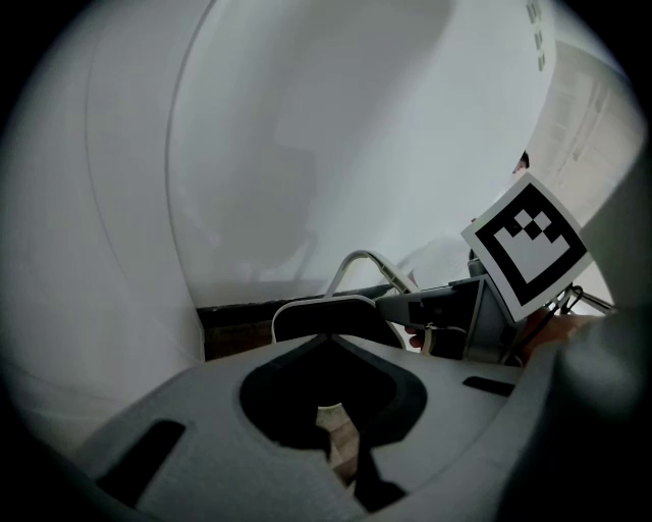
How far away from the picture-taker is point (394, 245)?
0.430 metres

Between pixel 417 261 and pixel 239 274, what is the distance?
1.802 ft

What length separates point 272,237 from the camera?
24.2cm

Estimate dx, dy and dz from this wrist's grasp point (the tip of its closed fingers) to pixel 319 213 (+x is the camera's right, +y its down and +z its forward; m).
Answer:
(-0.017, -0.130, 0.138)

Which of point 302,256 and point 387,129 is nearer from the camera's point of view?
point 387,129

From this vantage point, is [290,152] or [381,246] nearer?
[290,152]

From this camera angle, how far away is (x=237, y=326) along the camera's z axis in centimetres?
36.5

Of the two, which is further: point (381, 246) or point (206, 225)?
point (381, 246)

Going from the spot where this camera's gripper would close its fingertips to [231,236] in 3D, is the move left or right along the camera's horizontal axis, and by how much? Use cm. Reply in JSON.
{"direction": "left", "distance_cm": 14.6}

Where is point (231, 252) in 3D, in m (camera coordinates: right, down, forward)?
(-0.150, -0.012, 0.226)

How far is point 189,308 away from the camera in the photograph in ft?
0.751

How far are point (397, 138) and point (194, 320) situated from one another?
0.504m

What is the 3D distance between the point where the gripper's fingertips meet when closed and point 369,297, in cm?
57.6

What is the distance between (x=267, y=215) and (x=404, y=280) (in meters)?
0.201

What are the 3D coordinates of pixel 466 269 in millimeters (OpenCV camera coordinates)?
(398, 28, 342)

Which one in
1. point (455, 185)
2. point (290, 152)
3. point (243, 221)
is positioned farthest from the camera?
point (455, 185)

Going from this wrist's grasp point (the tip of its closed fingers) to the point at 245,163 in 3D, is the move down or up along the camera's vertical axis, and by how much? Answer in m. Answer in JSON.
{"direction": "up", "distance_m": 0.165}

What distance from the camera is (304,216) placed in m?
0.240

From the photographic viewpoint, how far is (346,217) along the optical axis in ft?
0.917

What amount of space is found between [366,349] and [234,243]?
0.744 ft

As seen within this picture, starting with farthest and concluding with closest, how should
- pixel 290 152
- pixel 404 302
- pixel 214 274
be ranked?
pixel 214 274, pixel 290 152, pixel 404 302

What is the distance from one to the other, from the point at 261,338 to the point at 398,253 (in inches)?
19.35

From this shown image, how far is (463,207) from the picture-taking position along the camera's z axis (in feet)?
1.520

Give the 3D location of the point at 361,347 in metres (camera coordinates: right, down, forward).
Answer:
(0.022, 0.053, 0.084)

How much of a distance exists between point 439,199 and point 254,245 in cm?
48.0

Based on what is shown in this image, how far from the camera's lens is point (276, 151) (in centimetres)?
15.5

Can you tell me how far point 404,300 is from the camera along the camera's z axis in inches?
5.10
